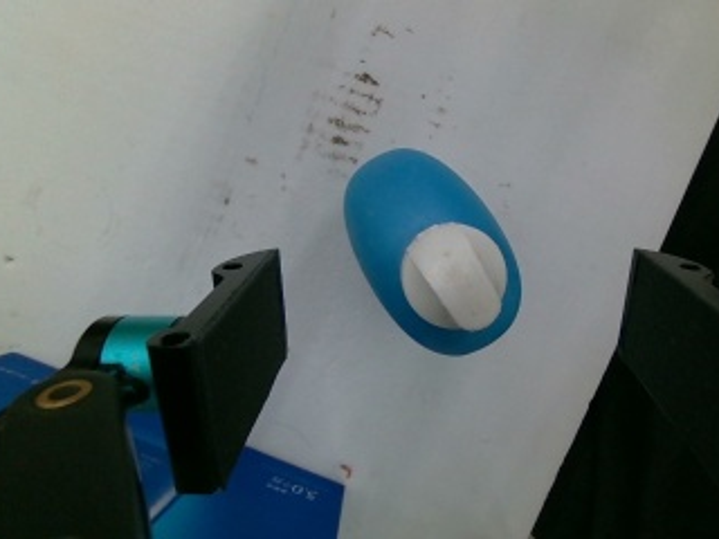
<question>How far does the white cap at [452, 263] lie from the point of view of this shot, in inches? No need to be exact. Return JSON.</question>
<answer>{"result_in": 6}</answer>
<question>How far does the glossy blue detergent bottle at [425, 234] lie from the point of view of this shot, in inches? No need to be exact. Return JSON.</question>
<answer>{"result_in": 6}</answer>
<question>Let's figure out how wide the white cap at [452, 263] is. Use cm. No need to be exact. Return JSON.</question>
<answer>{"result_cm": 3}</answer>
